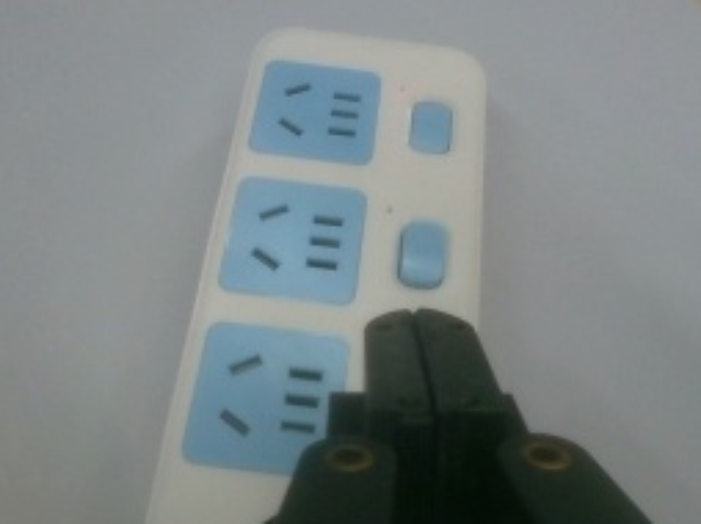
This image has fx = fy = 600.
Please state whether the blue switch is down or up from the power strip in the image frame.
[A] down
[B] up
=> [A]
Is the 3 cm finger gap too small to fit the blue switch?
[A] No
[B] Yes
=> [A]
